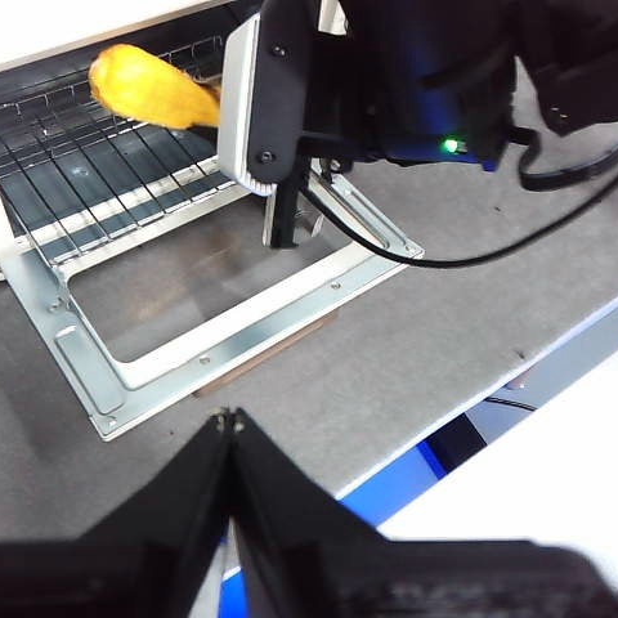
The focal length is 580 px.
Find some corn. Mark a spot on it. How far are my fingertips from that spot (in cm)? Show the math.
Where the fingertips would meet: pixel (234, 450), depth ≈ 12.3 cm
Corn: pixel (135, 84), depth ≈ 26.6 cm
Ahead = object depth − fingertip depth = 26.6 − 12.3 = 14.3 cm
Right of the fingertips ≈ -4.4 cm
Down from the fingertips ≈ -13.2 cm
Distance = √(ahead² + right² + down²) = √(14.3² + (-4.4)² + (-13.2)²) = 20.0 cm
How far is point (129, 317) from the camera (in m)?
0.462
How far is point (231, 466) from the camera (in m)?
0.108
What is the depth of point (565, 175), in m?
0.275
